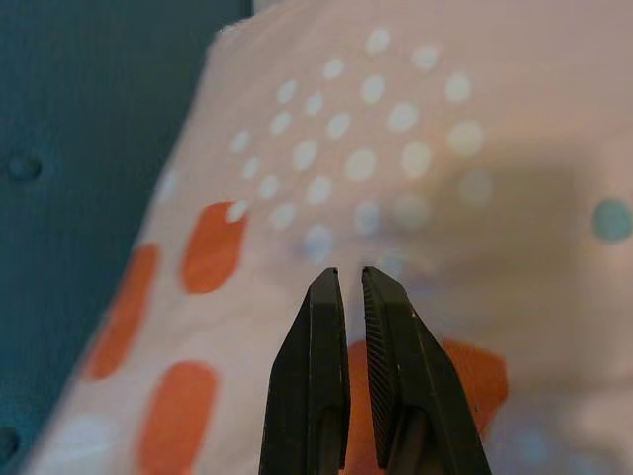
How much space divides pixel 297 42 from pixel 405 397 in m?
0.184

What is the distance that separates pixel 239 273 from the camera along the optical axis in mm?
153

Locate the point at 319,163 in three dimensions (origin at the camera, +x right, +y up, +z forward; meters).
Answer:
(0.002, 0.027, 0.157)

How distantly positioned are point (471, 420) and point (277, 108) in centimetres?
16.0

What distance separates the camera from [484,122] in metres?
0.129

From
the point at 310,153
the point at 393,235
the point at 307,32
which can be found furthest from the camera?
the point at 307,32

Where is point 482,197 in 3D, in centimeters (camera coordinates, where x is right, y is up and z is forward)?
(5.2, 1.1, 12.5)

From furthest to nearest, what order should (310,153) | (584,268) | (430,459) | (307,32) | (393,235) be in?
1. (307,32)
2. (310,153)
3. (393,235)
4. (584,268)
5. (430,459)

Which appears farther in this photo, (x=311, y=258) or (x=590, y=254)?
(x=311, y=258)

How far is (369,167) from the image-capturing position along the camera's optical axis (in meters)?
0.142

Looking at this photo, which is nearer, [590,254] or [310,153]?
[590,254]

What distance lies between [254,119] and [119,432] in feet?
0.475

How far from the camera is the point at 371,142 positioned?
0.482ft

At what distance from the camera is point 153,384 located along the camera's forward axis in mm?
148

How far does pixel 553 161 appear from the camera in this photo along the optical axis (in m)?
0.117

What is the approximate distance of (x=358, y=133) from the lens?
152 millimetres

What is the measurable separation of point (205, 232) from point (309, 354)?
0.372ft

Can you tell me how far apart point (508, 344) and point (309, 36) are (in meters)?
0.164

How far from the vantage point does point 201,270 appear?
0.166m

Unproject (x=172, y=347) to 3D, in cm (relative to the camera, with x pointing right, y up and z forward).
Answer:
(-5.5, -4.4, 15.2)

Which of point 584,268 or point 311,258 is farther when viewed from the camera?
point 311,258

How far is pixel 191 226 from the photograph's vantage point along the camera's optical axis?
0.183 metres

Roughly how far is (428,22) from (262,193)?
0.301 feet
